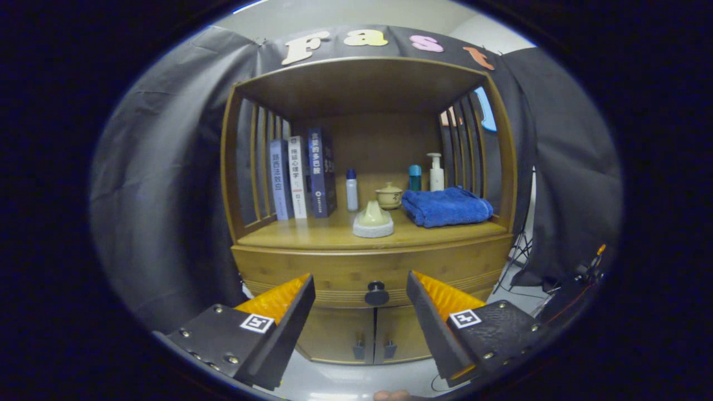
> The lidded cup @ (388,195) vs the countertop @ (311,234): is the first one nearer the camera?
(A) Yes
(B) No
B
